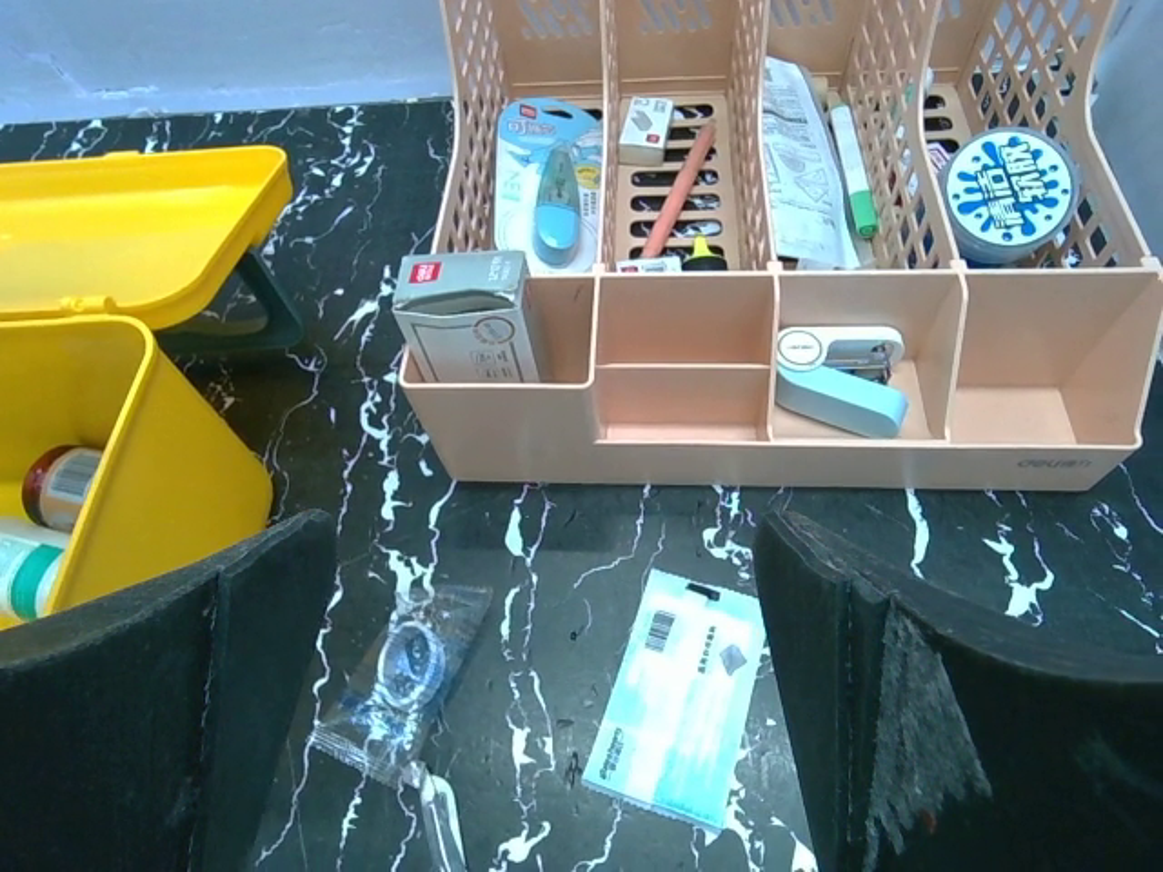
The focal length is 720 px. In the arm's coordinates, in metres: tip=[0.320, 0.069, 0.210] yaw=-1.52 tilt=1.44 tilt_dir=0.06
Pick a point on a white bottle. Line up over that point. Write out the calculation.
White bottle: at (29, 549)
Where the gripper would land: (606, 714)
Gap right in the image ≈ -0.259 m
Gap up in the image ≈ 0.070 m
Image right, in the arm's axes = (cos(yaw), sin(yaw)) = (cos(-1.52), sin(-1.52)) = (0.051, -0.999)
Image up, in the arm's axes = (-sin(yaw), cos(yaw)) = (0.999, 0.051)
Move = gap right × image right + gap up × image up = -0.259 × (0.051, -0.999) + 0.070 × (0.999, 0.051) = (0.057, 0.262) m
New position = tip + move = (0.320, 0.069) + (0.057, 0.262) = (0.377, 0.331) m
Distance to move = √(0.057² + 0.262²) = 0.268 m
Lined up already (within 0.02 m)? 0.268 ≥ 0.02, so no
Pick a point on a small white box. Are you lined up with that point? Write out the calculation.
Small white box: at (647, 117)
Where the gripper would land: (606, 714)
Gap right in the image ≈ 0.043 m
Gap up in the image ≈ 0.381 m
Image right, in the arm's axes = (cos(yaw), sin(yaw)) = (cos(-1.52), sin(-1.52)) = (0.051, -0.999)
Image up, in the arm's axes = (-sin(yaw), cos(yaw)) = (0.999, 0.051)
Move = gap right × image right + gap up × image up = 0.043 × (0.051, -0.999) + 0.381 × (0.999, 0.051) = (0.383, -0.024) m
New position = tip + move = (0.320, 0.069) + (0.383, -0.024) = (0.703, 0.045) m
Distance to move = √(0.383² + (-0.024)²) = 0.384 m
Lined up (within 0.02 m)? 0.384 ≥ 0.02, so no
